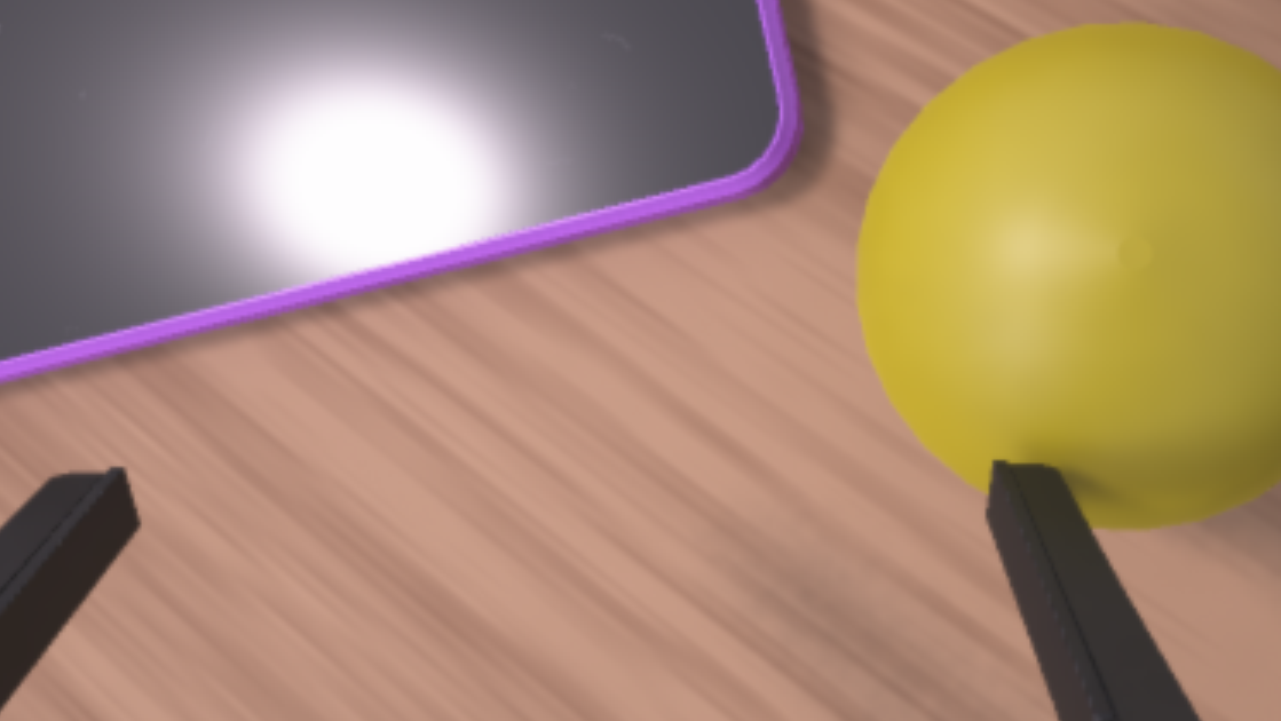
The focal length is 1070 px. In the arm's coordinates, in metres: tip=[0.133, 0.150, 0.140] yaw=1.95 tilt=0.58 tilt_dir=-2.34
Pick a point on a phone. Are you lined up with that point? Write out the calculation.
Phone: at (327, 53)
Where the gripper would land: (722, 442)
Error right in the image ≈ -0.057 m
Error up in the image ≈ 0.056 m
Image right, in the arm's axes = (cos(yaw), sin(yaw)) = (cos(1.95), sin(1.95)) = (-0.370, 0.929)
Image up, in the arm's axes = (-sin(yaw), cos(yaw)) = (-0.929, -0.370)
Move = error right × image right + error up × image up = -0.057 × (-0.370, 0.929) + 0.056 × (-0.929, -0.370) = (-0.031, -0.074) m
Goal = tip + move = (0.133, 0.150) + (-0.031, -0.074) = (0.102, 0.076) m
Distance to move = √((-0.031)² + (-0.074)²) = 0.080 m
Lined up (within 0.02 m)? 0.080 ≥ 0.02, so no
